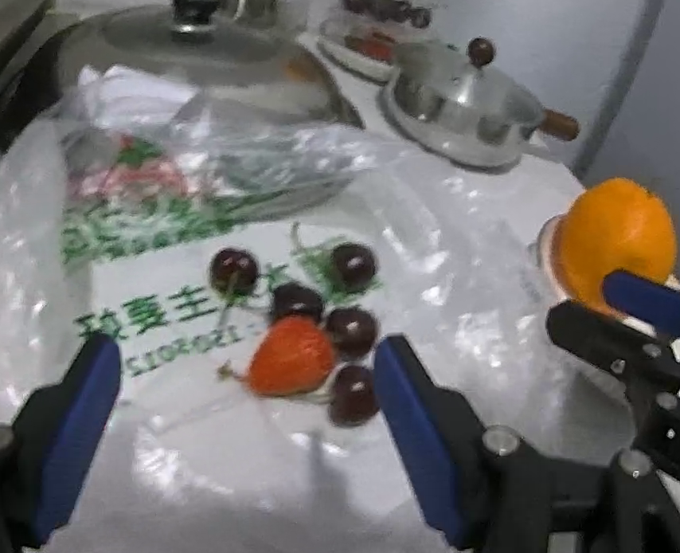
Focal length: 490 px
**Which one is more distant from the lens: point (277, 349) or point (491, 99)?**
point (491, 99)

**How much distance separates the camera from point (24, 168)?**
approx. 6.3 in

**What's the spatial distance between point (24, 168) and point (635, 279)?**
approx. 10.3 in

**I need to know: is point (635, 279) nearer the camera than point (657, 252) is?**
yes

